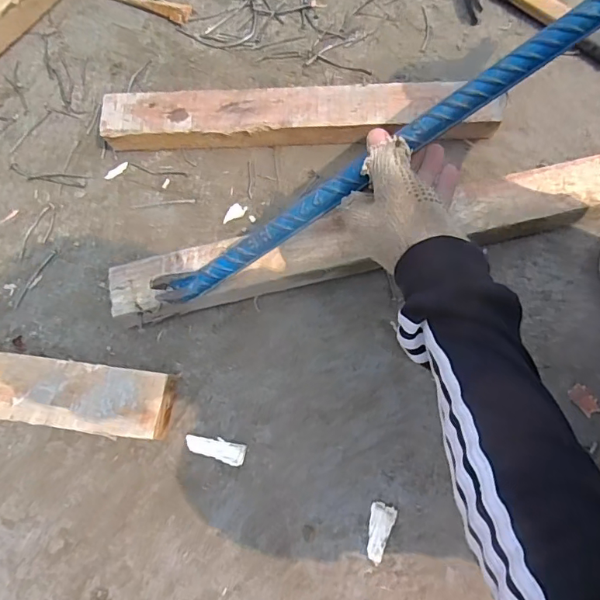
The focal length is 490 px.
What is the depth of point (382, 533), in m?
0.45
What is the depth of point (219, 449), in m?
0.48
